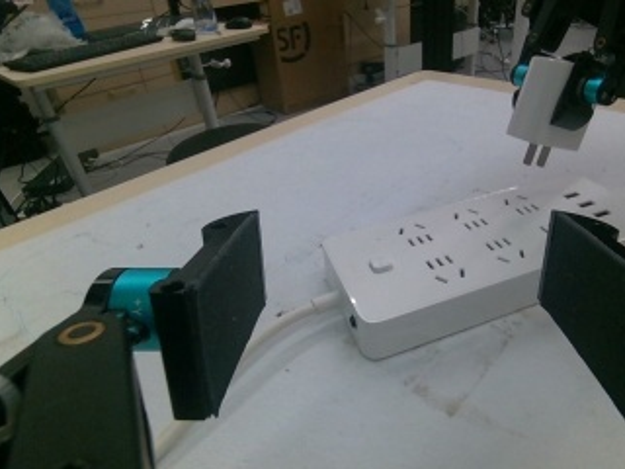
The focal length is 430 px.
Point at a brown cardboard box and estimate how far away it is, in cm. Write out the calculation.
Pixel: (297, 53)
Edges: (254, 57), (344, 52)
Apparent span = √((344 − 254)² + (57 − 52)²) = 90 px
True span ≈ 58.1 cm
Distance = focal length × true span / apparent span = 430 × 58.1 / 90 = 277.6 cm
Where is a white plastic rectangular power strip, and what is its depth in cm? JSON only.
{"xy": [432, 272], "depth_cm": 24.9}
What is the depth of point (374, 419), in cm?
20.7
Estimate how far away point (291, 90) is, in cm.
264.8
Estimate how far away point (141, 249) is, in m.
0.342
